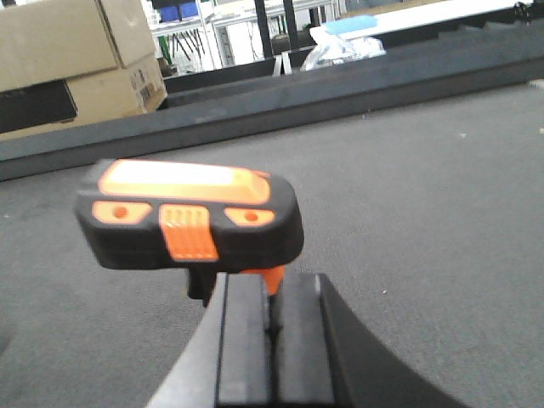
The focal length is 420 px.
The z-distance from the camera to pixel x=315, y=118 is seventy-nine centimetres.
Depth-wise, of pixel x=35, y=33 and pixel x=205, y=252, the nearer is pixel x=205, y=252.
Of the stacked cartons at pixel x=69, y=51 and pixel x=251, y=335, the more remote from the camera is the stacked cartons at pixel x=69, y=51.
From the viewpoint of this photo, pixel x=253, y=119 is seventy-nine centimetres away.
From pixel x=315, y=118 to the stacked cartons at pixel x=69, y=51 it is forty-six centimetres.
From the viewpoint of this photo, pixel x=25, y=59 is seventy-seven centimetres away.
